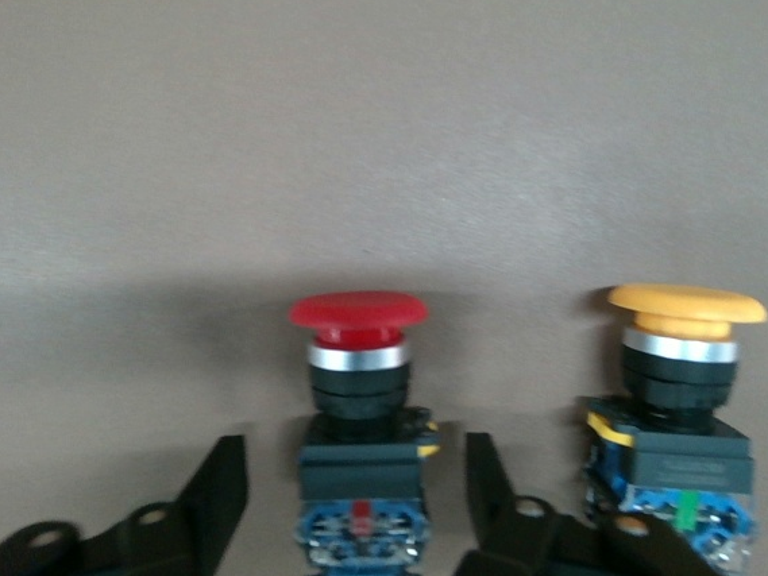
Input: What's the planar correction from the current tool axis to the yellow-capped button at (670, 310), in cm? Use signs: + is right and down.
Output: (+8.7, -5.0)
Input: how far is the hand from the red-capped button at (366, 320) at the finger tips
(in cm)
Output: 5.2
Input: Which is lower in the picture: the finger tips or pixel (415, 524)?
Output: pixel (415, 524)
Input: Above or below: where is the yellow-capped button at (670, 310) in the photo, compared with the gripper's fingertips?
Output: above
